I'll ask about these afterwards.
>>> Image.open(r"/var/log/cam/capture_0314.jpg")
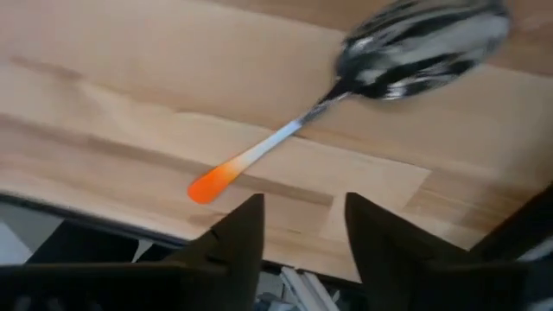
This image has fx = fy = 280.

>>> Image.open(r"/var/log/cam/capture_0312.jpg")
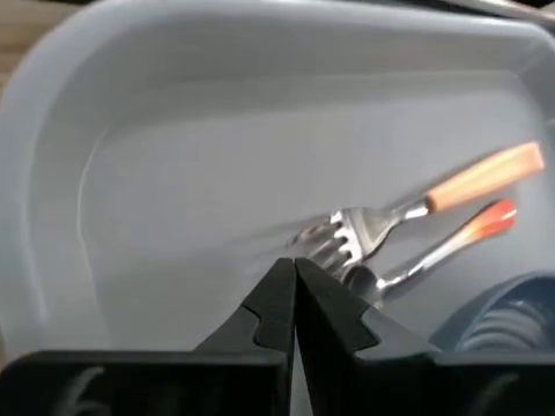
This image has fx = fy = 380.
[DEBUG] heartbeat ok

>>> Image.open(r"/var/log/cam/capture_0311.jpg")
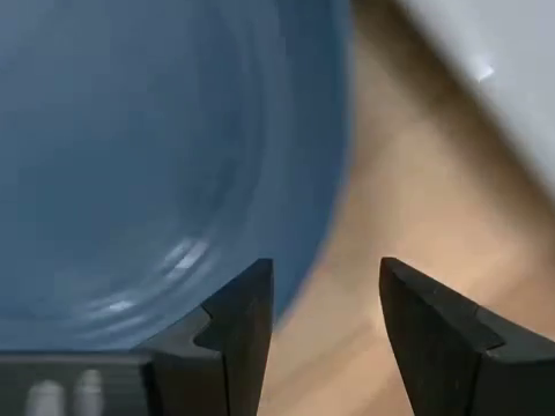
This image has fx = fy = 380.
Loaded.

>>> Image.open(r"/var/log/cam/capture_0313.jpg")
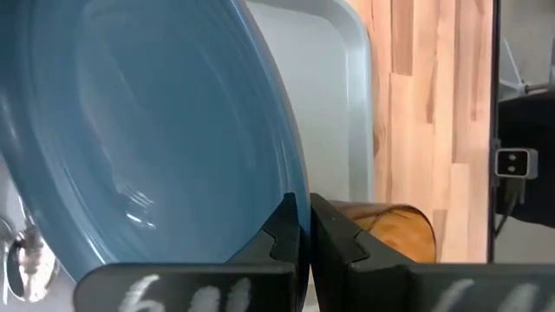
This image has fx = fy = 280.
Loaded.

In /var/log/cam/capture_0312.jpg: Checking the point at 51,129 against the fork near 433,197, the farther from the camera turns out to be the fork near 433,197.
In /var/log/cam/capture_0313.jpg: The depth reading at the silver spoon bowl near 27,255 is 21.8 centimetres.
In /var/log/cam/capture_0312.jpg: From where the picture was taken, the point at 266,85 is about 14.0 centimetres away.
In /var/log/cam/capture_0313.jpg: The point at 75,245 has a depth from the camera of 15.3 centimetres.
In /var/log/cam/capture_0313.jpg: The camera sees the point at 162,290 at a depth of 3.5 centimetres.
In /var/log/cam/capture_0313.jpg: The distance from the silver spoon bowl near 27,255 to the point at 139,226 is 14.3 centimetres.
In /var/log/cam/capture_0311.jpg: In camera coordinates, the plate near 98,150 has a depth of 14.4 centimetres.
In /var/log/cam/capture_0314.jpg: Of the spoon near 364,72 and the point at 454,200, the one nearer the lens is the spoon near 364,72.
